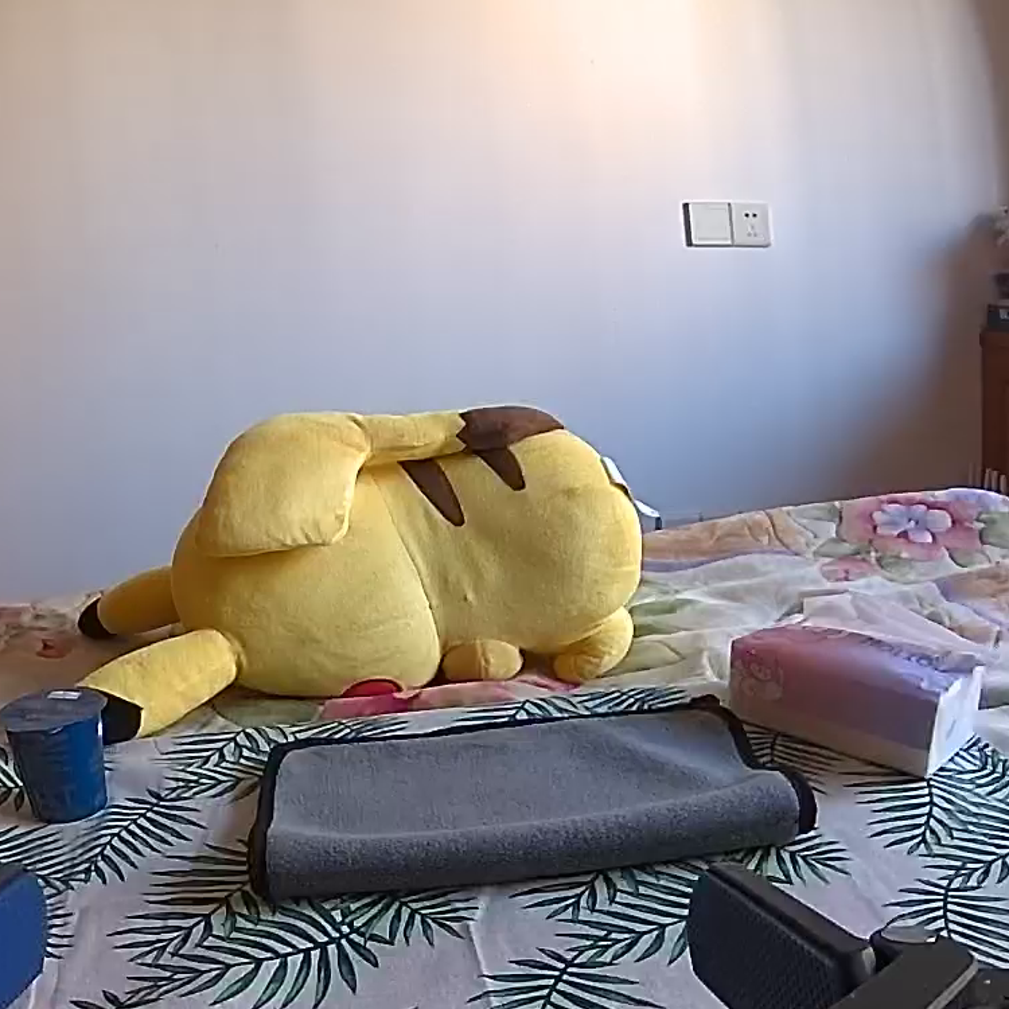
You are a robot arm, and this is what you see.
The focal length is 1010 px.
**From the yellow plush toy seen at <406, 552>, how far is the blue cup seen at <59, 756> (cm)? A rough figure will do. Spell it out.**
thirty-three centimetres

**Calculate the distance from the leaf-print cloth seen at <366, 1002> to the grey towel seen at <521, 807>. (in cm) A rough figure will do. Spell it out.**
seventeen centimetres

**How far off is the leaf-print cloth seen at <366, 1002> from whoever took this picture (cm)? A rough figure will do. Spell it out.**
forty centimetres

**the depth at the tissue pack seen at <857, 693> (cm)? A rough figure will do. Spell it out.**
fifty-six centimetres

